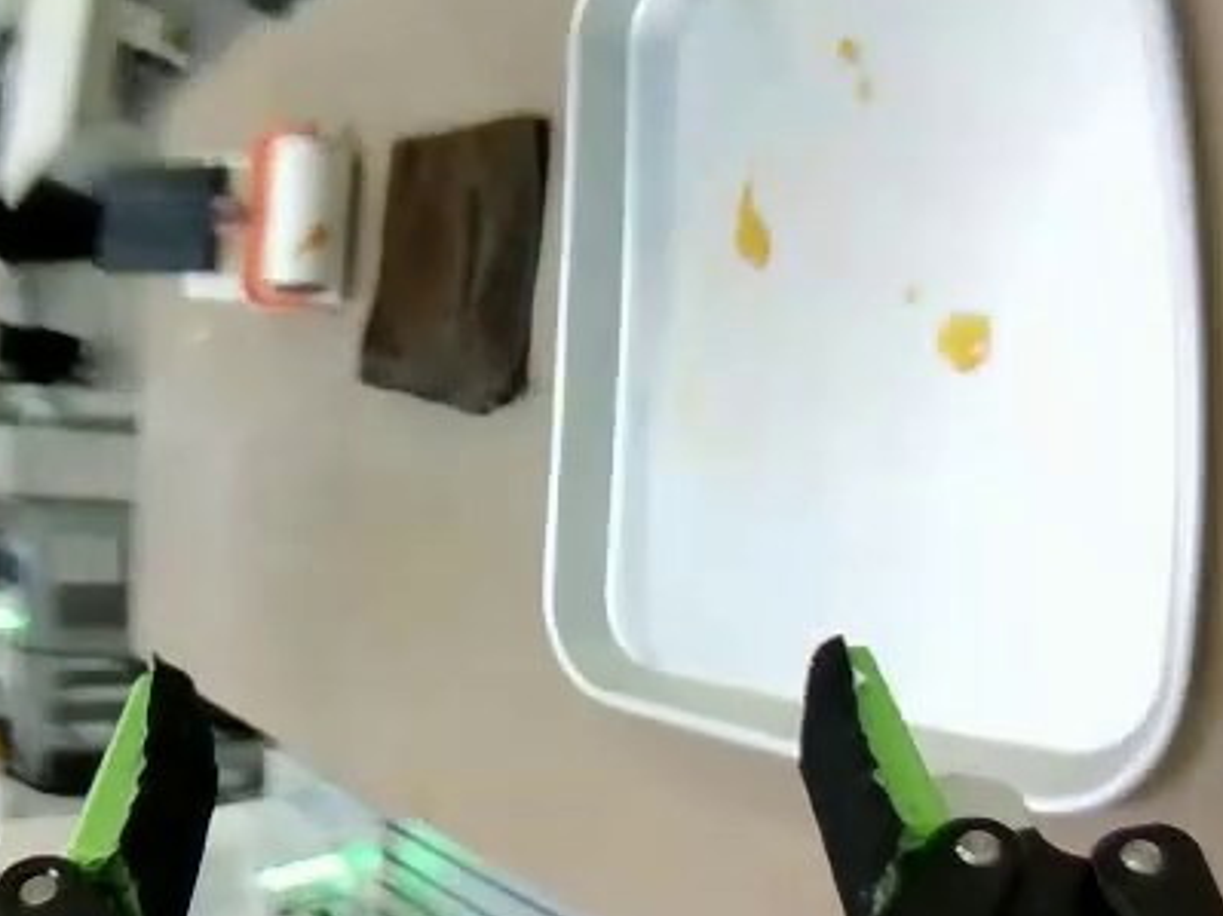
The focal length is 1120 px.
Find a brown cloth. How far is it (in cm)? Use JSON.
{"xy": [449, 320], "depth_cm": 63.0}
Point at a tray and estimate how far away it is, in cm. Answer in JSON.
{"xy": [878, 375], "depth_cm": 39.5}
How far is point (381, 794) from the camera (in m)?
0.674
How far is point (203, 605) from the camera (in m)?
0.966
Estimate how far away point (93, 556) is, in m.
2.582
